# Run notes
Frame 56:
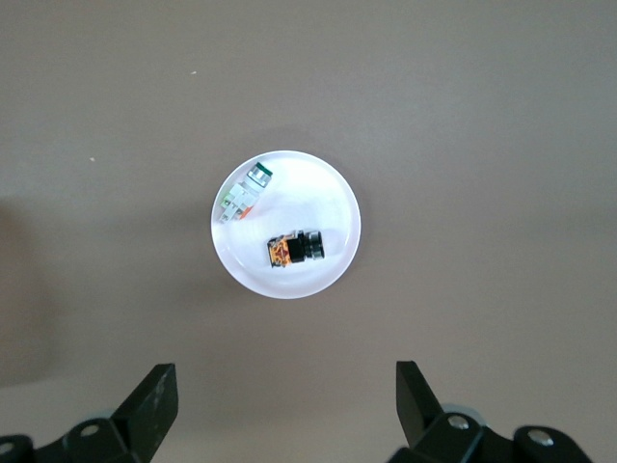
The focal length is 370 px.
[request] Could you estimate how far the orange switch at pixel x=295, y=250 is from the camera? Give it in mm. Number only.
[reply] 458
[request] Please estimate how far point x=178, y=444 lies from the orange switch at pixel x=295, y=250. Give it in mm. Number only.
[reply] 342
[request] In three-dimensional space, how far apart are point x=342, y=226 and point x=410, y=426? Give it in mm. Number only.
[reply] 353
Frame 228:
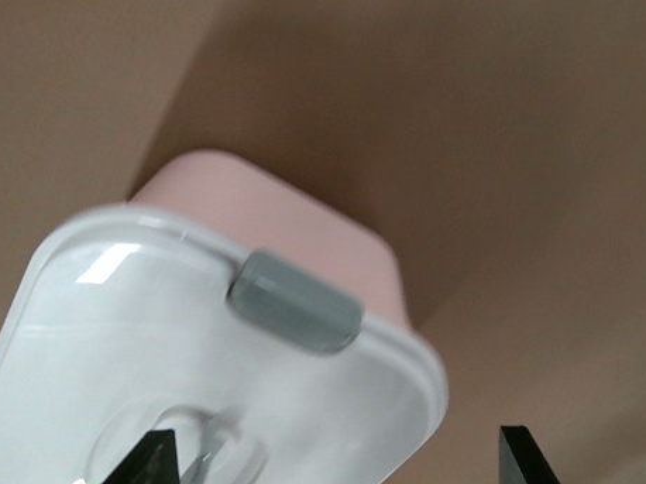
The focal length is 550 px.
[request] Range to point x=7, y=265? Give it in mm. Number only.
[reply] 474
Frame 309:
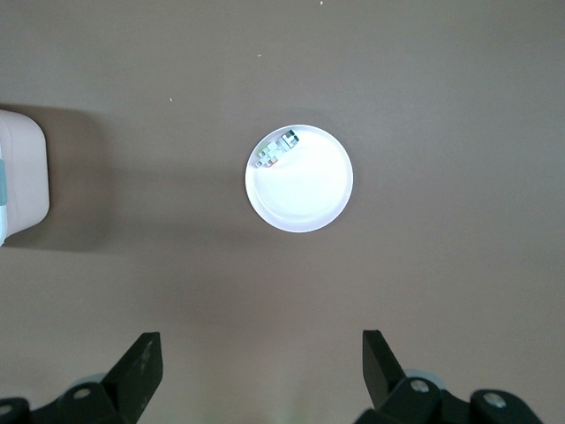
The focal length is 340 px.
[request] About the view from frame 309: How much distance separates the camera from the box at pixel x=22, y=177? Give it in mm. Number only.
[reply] 526
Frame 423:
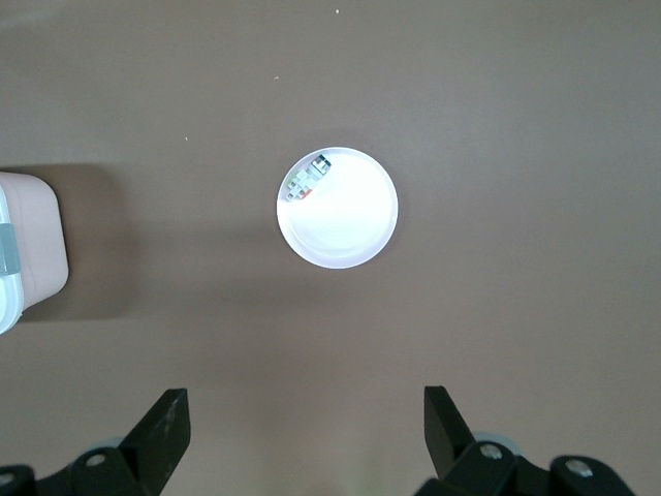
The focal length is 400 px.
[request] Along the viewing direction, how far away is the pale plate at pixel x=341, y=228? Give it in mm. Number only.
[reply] 629
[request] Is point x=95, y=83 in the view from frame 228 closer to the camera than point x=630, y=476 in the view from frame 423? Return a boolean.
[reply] True
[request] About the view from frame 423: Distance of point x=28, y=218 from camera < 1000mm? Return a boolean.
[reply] True
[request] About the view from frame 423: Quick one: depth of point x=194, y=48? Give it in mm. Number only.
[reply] 594
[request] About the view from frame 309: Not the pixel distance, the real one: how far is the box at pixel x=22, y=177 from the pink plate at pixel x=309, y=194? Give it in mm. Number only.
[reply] 459
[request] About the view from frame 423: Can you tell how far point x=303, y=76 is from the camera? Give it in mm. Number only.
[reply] 595
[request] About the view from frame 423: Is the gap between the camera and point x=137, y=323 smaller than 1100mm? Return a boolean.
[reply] True
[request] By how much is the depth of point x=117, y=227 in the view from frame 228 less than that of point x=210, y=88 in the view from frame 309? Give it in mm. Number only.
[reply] 317
